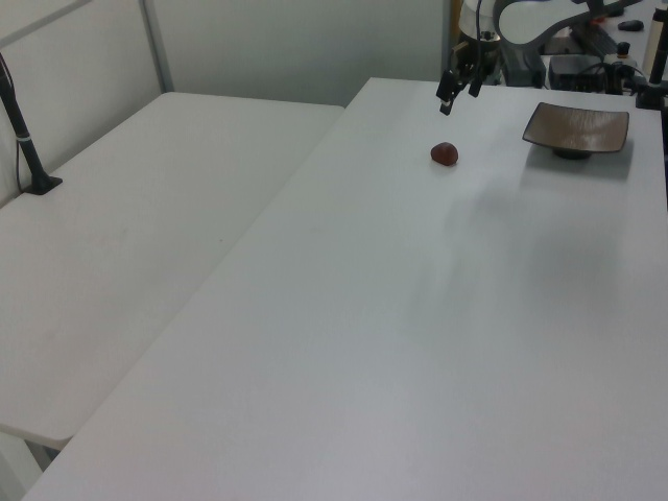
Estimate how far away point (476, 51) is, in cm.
116.0
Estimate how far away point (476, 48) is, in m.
1.156
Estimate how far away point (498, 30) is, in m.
1.017
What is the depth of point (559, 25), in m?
0.967
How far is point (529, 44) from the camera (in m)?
1.003
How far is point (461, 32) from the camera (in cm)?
117.1
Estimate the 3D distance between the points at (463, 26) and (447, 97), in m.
0.133
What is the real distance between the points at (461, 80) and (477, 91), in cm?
9.4
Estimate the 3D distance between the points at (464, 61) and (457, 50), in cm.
2.5
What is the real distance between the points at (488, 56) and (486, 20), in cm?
8.4
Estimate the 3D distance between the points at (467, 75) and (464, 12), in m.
0.126
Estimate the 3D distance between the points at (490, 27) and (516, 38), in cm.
12.8
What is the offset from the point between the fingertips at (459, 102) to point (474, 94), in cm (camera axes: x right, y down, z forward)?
3.3, -2.1, 1.7
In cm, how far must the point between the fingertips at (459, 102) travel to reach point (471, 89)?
4.4
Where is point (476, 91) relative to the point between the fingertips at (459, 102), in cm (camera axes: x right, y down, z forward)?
3.6, -2.6, 0.8
